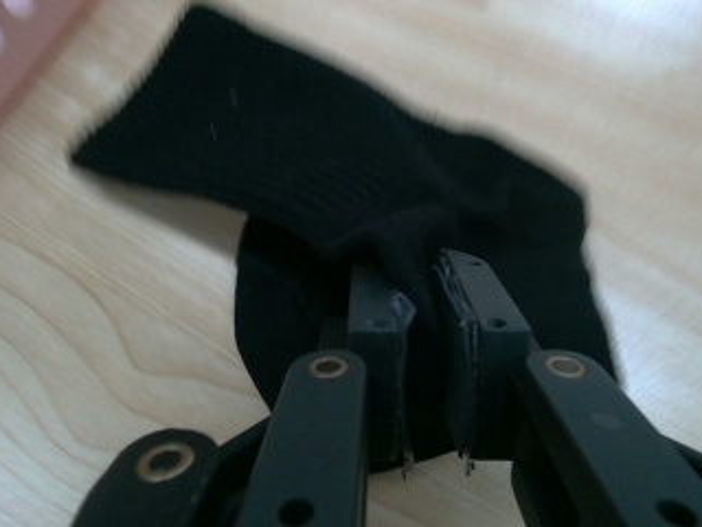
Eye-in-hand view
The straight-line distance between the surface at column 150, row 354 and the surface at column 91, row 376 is 1.8 centimetres.
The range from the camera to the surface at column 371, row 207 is 12.2 centimetres.
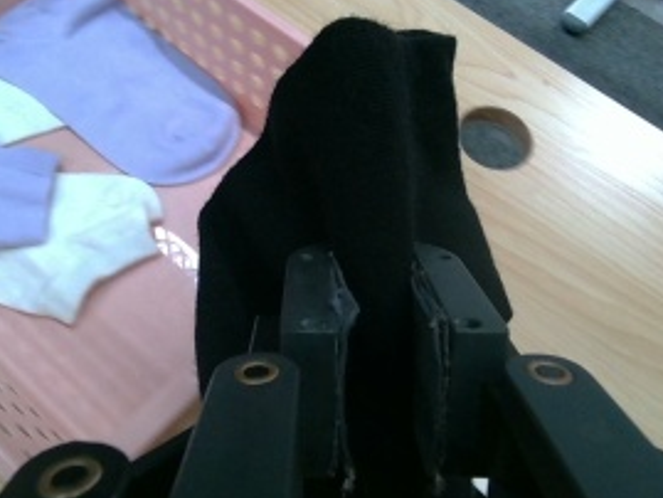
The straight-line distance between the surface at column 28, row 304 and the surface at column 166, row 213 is 8.4 centimetres.
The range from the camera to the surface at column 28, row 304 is 26.9 centimetres.
